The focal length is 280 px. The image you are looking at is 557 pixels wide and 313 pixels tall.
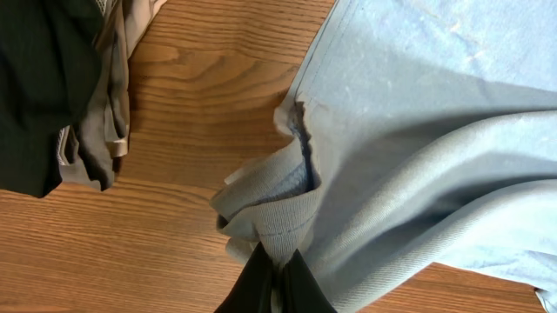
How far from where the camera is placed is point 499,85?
0.797 ft

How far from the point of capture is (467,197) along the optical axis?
273 mm

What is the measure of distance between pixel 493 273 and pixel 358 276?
5.56 inches

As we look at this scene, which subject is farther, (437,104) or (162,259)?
(162,259)

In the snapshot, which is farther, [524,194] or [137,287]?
[137,287]

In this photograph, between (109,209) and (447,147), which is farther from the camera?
(109,209)

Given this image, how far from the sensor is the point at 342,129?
0.839 ft

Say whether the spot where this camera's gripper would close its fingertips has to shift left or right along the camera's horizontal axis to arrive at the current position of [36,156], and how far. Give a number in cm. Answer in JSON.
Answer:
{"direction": "left", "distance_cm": 14.0}

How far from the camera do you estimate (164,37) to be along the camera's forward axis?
0.234 m

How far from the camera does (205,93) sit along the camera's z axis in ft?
0.807

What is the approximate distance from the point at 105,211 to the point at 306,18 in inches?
10.22

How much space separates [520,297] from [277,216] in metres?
0.354

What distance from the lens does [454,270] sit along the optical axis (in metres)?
0.290

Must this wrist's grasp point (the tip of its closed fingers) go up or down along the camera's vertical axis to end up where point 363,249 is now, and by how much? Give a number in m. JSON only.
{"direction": "down", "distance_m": 0.059}

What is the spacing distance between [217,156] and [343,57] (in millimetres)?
141

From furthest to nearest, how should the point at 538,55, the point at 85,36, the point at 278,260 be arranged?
the point at 538,55
the point at 85,36
the point at 278,260

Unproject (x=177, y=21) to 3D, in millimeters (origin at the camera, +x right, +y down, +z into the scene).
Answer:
(-84, -112, 231)

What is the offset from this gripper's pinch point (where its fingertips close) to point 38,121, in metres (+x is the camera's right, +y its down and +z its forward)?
(-0.119, -0.052, 0.045)

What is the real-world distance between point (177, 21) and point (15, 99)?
13.5 cm

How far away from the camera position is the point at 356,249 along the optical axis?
11.03 inches

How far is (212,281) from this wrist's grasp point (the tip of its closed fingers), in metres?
0.234

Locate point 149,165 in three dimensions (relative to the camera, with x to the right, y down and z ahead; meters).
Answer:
(-0.122, 0.008, 0.264)

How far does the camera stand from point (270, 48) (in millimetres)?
236

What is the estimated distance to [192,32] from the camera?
0.233m

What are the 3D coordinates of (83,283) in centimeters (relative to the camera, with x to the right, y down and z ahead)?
(-20.9, 13.5, 29.8)

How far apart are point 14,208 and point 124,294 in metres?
0.138

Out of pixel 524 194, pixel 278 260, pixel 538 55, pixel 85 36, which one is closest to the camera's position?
pixel 278 260
